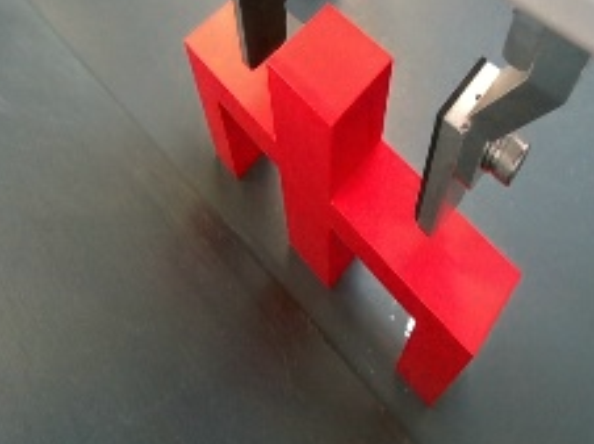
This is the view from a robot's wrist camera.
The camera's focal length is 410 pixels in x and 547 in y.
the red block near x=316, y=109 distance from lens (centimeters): 13
